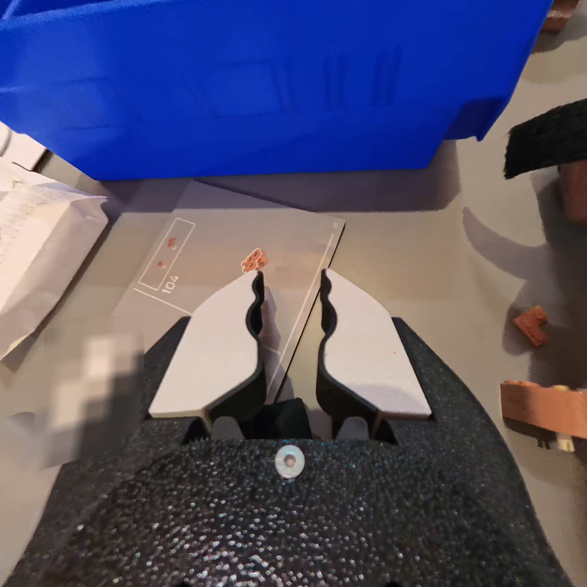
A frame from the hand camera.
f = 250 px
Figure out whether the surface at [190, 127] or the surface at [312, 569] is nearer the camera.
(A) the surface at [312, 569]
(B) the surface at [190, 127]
A
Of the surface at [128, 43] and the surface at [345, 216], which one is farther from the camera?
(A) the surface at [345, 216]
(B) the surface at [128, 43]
A
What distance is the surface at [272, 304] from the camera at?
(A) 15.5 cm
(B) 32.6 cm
A
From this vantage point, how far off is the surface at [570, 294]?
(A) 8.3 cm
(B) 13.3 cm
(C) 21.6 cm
B
